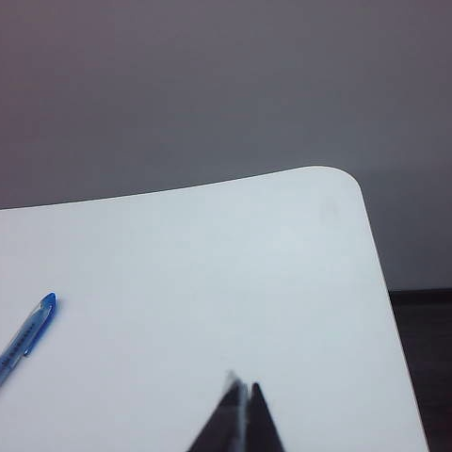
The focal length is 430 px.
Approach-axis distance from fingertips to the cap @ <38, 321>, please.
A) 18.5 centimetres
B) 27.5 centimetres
A
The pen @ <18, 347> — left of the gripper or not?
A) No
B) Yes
B
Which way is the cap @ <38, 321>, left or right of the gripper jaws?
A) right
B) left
B
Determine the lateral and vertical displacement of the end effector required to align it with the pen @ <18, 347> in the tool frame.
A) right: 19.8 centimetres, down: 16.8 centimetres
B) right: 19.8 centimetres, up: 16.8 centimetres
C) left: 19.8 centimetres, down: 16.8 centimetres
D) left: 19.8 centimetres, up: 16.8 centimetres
C
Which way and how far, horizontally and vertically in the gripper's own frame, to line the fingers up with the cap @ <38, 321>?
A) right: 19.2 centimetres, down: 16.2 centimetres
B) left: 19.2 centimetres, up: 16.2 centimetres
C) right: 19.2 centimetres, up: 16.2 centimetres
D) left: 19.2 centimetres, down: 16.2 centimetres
D
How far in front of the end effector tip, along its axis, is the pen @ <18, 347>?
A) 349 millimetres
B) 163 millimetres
B
